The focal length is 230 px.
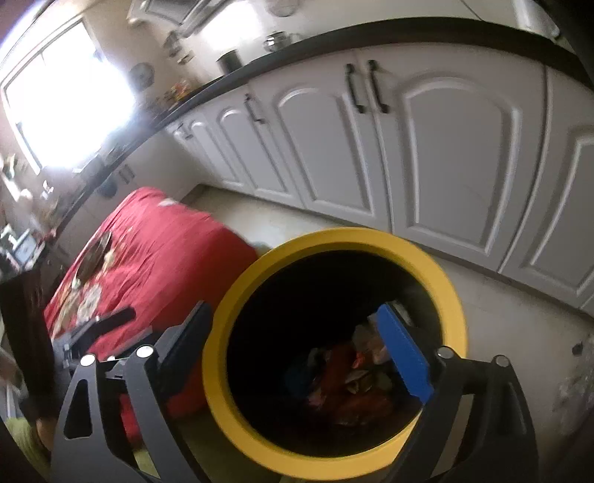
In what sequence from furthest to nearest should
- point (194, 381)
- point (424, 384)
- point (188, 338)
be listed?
point (194, 381), point (188, 338), point (424, 384)

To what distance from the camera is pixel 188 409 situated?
0.20 meters

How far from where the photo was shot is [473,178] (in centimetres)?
38.3

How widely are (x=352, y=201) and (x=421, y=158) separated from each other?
1.087 ft

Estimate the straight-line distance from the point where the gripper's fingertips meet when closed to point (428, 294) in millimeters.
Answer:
152

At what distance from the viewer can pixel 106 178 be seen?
1173mm

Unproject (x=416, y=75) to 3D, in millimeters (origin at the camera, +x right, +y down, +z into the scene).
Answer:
(236, -328, 303)

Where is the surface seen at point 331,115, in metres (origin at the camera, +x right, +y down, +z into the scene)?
(0.096, -0.342, 0.531)

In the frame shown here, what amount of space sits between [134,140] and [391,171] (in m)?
2.18

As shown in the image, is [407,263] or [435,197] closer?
[407,263]

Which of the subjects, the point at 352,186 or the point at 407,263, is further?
the point at 352,186

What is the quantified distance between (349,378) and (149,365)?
1.135 feet

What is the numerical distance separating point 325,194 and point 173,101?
6.351 ft

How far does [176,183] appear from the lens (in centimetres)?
163.3

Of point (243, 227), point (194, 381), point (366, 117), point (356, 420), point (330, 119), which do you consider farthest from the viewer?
point (243, 227)

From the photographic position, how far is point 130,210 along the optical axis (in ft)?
1.65

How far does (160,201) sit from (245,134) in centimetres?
51.1

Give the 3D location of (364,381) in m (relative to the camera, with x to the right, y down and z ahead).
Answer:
(0.112, 0.222, 0.309)

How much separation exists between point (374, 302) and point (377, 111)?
41.7 cm

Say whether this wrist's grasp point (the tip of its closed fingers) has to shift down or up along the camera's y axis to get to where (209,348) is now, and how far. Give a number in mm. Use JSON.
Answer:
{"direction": "down", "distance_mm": 85}

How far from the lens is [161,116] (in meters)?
1.52

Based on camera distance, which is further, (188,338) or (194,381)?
(194,381)

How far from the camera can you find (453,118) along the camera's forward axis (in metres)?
0.32

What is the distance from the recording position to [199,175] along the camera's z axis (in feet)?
5.39

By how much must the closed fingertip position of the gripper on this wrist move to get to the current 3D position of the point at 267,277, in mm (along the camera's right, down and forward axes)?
(-38, 7, 164)

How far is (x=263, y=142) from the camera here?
815 mm

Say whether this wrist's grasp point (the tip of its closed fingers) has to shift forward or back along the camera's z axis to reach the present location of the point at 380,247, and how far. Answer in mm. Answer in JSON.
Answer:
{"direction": "forward", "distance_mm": 115}
